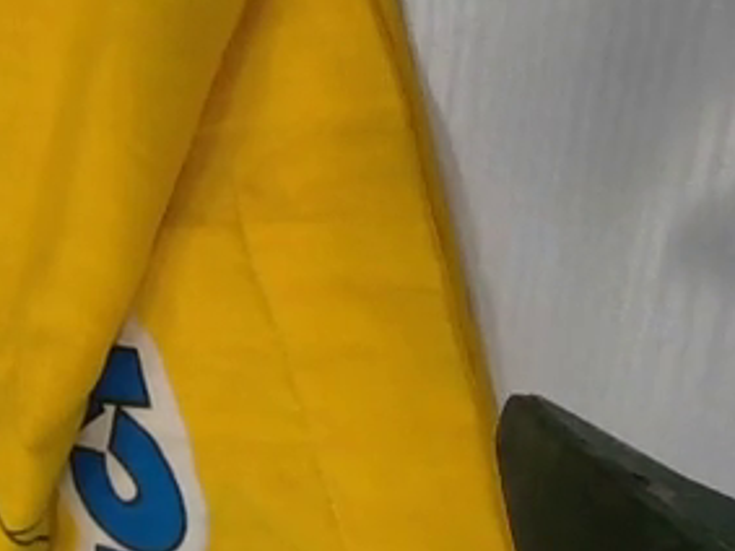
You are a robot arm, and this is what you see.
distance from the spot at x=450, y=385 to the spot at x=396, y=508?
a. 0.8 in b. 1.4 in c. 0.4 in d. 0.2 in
b.
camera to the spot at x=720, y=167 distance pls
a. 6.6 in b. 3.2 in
a.
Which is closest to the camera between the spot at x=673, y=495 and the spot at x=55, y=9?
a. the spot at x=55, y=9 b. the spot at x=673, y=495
b.
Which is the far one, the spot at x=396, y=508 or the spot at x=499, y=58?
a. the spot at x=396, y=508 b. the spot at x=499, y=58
a.
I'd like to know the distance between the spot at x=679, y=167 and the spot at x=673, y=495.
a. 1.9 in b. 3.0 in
b.
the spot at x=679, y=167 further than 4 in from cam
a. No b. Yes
b.
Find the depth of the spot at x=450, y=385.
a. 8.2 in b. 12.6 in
a.
